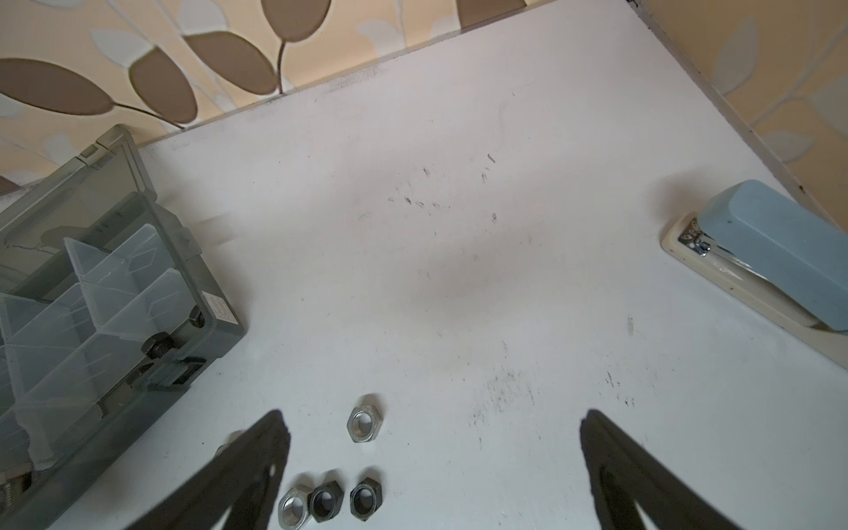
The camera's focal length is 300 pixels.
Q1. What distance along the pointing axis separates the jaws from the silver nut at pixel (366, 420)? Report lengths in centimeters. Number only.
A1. 10.1

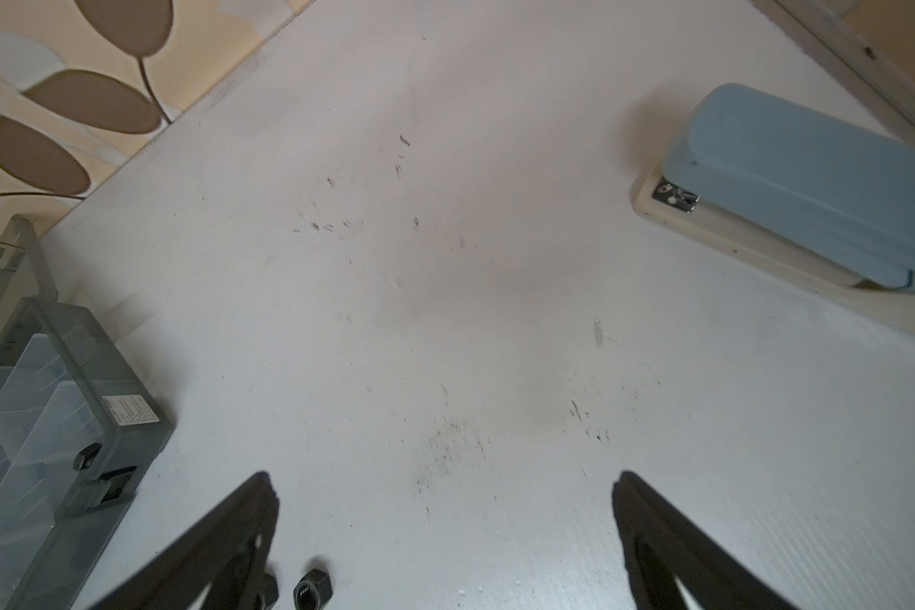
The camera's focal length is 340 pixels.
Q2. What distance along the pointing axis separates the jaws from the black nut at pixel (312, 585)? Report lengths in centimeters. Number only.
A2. 5.5

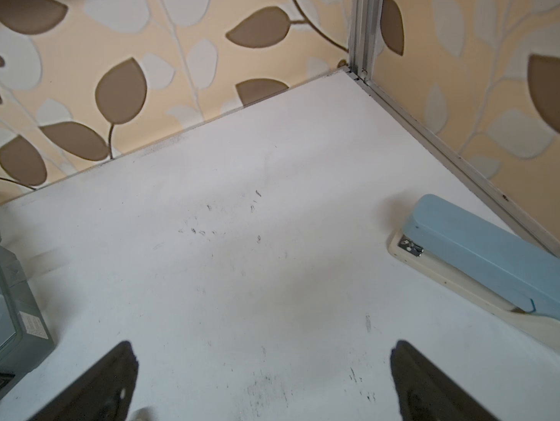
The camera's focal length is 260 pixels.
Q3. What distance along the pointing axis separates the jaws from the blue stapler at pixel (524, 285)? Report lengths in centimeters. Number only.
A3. 8.4

